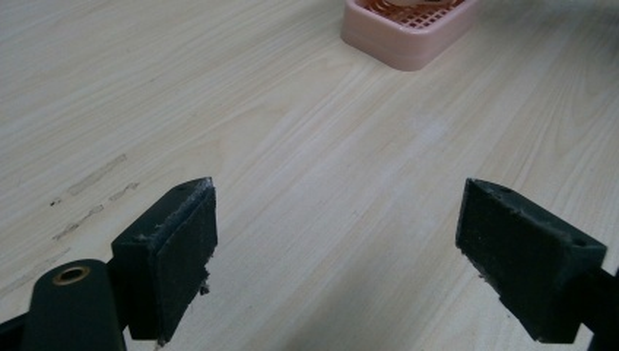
Question: Measure the spot at (x=164, y=69) to the spot at (x=129, y=256), straight line. (in millimetres) Tell me briefly.
Answer: Just about 243 mm.

Question: how far between the spot at (x=467, y=94) and the spot at (x=507, y=149)
(in millimetres) Tell me briefly.
Answer: Roughly 59 mm.

Question: how far away is the spot at (x=78, y=84) from the camera in this shot
(in millimetres) Tell me briefly.
Answer: Somewhere near 254 mm.

Question: From the spot at (x=171, y=183), how far is the spot at (x=78, y=84) (millimetres)? Tell me briefly.
Answer: Straight line: 136 mm.

